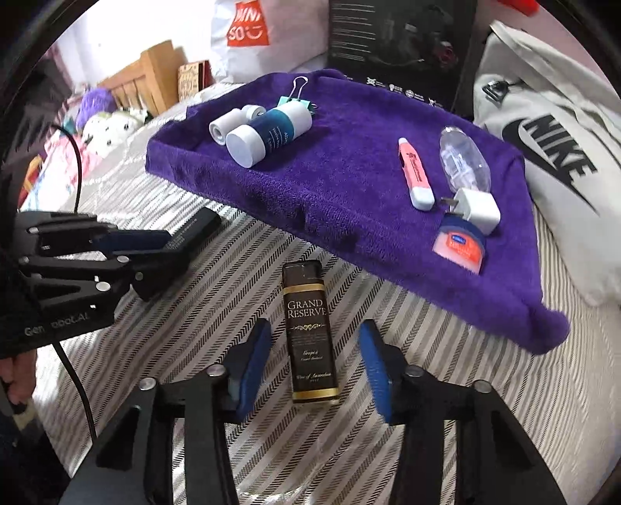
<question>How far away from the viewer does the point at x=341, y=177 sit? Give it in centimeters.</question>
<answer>17.7 cm</answer>
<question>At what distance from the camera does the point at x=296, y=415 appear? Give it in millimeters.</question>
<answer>101 mm</answer>
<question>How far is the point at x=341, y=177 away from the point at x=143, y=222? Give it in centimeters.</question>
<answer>17.3 cm</answer>
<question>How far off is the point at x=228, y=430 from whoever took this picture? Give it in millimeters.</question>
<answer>94 mm</answer>
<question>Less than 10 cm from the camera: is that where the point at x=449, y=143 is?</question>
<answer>nope</answer>
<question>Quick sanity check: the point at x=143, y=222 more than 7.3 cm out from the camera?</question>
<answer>yep</answer>
